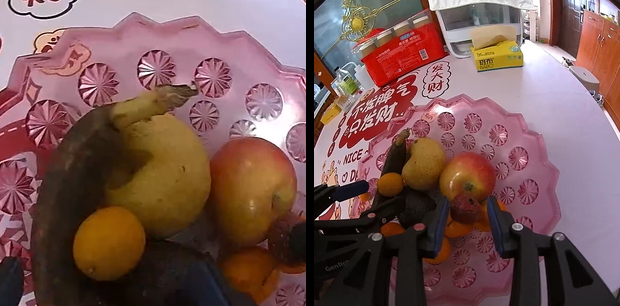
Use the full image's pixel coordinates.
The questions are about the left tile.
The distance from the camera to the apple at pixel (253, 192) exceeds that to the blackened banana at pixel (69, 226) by 3 centimeters.
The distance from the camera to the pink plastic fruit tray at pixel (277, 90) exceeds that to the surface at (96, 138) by 8 centimeters.
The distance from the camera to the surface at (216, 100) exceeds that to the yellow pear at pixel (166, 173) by 8 centimeters.
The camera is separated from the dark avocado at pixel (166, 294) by 13 centimeters.
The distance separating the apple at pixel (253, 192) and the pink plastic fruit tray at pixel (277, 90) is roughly 10 centimeters.
